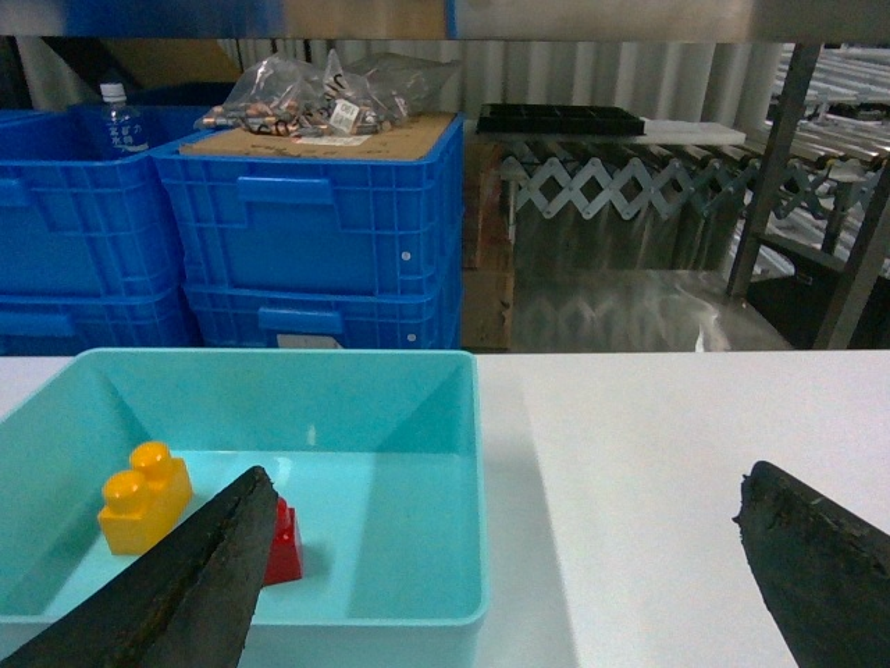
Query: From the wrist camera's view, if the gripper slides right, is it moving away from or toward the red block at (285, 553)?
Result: away from
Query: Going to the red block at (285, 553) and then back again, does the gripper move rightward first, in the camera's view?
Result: no
